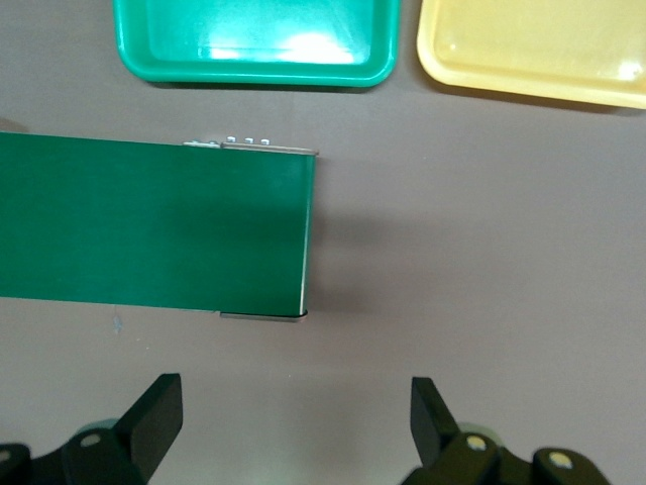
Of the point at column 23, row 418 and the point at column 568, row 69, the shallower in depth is the point at column 568, row 69.
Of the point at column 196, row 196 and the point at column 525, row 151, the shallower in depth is the point at column 196, row 196.
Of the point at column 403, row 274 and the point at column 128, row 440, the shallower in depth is the point at column 128, row 440.
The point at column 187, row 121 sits 39 centimeters from the camera.
